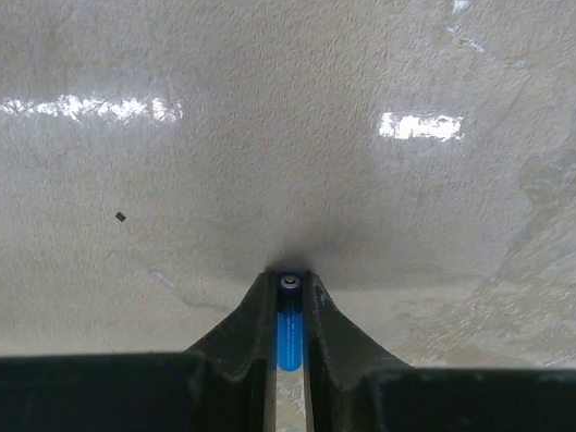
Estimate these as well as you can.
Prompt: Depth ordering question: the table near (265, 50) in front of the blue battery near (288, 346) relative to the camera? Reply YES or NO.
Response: YES

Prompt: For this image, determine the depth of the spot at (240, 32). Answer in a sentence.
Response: It's about 10.7 cm away.

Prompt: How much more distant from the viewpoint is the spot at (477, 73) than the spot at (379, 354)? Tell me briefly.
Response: 3.0 cm farther.

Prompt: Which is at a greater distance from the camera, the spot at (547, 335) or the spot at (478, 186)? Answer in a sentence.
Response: The spot at (547, 335), it's more distant.

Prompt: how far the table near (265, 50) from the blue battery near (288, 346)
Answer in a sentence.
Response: My estimate is 10.0 cm.

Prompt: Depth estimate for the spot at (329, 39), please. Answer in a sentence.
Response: I'd estimate 10.7 cm.

